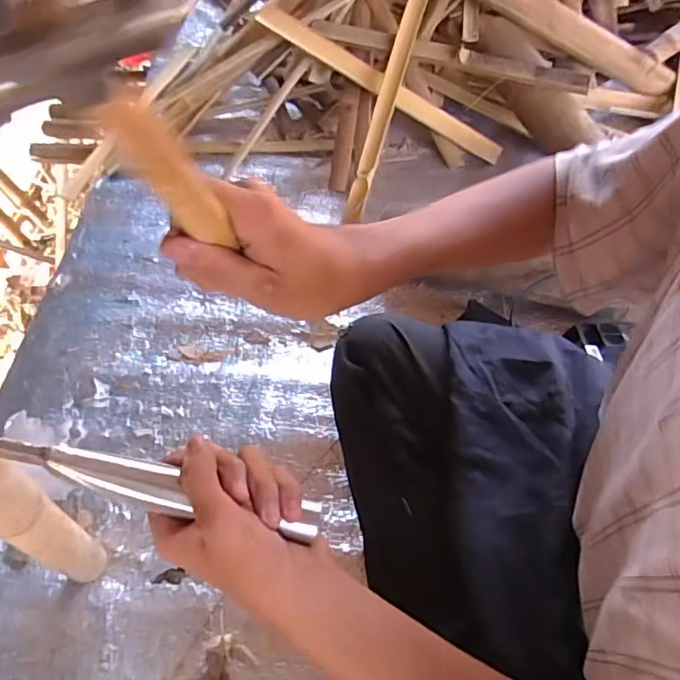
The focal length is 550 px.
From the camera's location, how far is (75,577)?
719 millimetres

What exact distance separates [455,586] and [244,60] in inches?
39.77

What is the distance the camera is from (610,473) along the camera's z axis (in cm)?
33.7

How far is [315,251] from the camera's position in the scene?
326 mm

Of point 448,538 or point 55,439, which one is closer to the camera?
point 448,538

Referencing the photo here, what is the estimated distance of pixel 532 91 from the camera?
0.931 meters

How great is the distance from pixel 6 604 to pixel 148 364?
35.8 cm

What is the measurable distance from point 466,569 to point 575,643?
0.111 meters

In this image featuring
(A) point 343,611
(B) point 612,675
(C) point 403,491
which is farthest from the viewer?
(C) point 403,491

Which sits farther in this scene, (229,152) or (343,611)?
(229,152)

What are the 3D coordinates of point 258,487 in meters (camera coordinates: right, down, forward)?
(-0.054, 0.097, 0.366)

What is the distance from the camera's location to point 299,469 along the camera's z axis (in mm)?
769

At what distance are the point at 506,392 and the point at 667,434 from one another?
1.151 ft

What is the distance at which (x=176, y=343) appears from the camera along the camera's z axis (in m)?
0.898

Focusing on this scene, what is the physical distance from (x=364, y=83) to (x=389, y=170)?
0.166 m

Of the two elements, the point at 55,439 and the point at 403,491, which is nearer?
the point at 403,491

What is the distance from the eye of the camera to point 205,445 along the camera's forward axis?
1.223 ft

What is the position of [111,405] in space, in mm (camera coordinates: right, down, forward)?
(-350, 100, 849)

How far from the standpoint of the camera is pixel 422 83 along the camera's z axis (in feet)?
3.544

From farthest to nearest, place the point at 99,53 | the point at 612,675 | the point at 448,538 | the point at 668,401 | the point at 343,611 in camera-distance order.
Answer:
the point at 448,538, the point at 343,611, the point at 612,675, the point at 668,401, the point at 99,53

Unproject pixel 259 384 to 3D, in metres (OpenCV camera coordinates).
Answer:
(-0.122, 0.066, 0.836)

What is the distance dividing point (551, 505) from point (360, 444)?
0.836 ft

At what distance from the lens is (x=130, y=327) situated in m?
0.909
